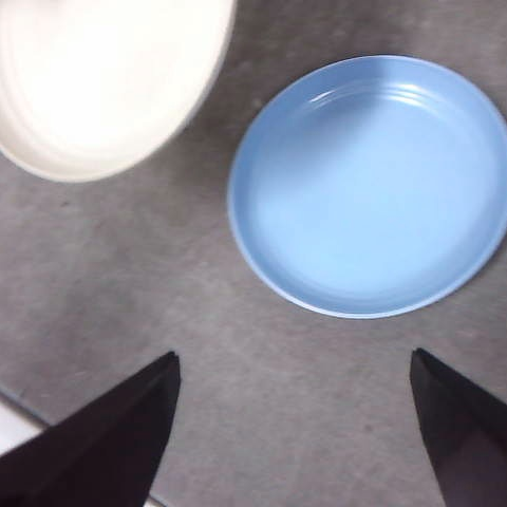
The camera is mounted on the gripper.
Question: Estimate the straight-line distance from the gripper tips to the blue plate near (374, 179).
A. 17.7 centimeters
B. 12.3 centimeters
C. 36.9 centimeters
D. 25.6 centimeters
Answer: D

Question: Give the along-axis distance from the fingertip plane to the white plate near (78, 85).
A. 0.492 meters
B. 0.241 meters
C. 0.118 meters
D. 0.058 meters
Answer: B

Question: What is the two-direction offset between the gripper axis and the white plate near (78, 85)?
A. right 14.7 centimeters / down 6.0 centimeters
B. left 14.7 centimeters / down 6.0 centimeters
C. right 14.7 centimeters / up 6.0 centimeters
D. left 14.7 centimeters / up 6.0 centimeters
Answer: D

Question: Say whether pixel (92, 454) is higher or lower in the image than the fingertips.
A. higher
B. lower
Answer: B

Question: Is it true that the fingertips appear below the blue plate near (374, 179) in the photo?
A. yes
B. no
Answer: A

